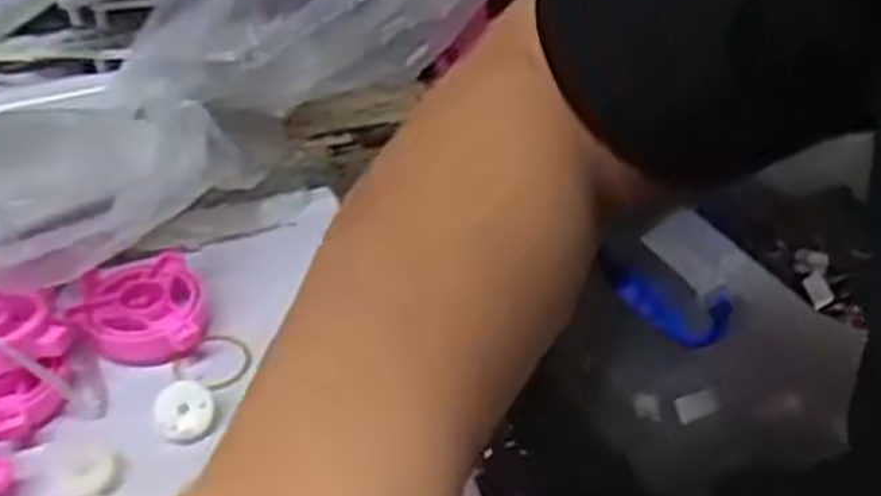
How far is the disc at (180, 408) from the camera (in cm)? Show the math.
Opposite edges: (152, 410), (215, 410)
Real size ~ 2.4 cm
Apparent size = 215 - 152 = 63 px
Focal length ~ 990 px
Depth = focal length * real size / apparent size = 990 * 2.4 / 63 = 37.7 cm
